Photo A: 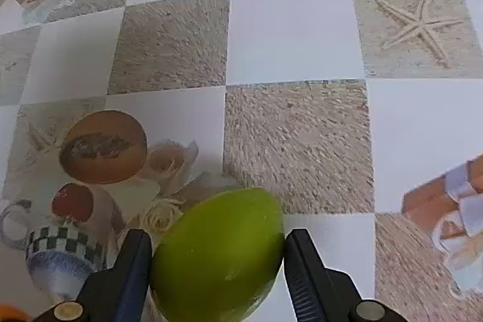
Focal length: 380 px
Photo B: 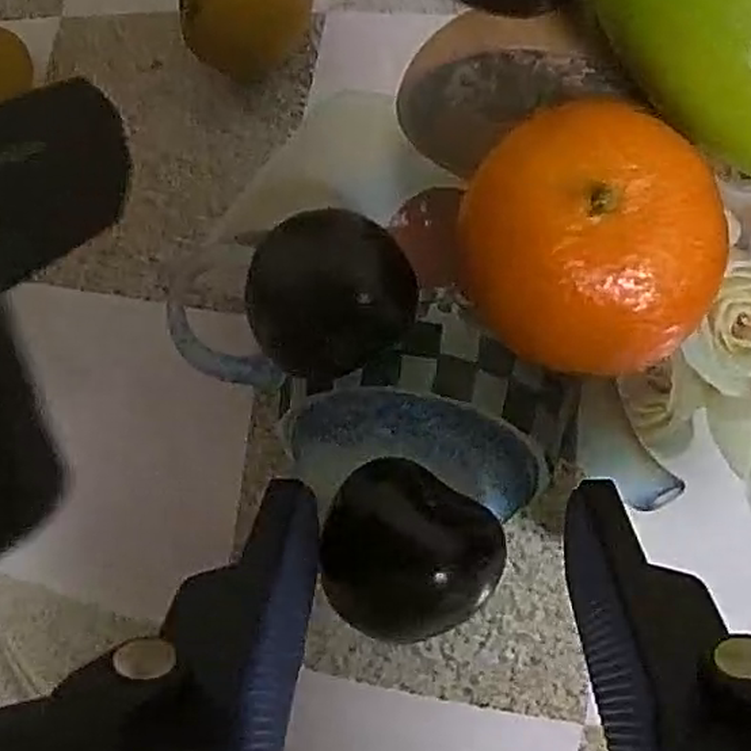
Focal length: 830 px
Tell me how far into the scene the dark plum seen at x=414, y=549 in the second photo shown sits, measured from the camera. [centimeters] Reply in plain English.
The dark plum seen at x=414, y=549 in the second photo shown appears at a camera distance of 11.6 cm.
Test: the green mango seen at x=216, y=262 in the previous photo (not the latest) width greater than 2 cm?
Yes
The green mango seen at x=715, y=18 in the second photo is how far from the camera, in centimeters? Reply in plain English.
The distance from the camera to the green mango seen at x=715, y=18 in the second photo is 11.2 cm.
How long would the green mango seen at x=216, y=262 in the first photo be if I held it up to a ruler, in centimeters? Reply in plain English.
In the real world, the longest dimension of the green mango seen at x=216, y=262 in the first photo is about 5.3 cm.
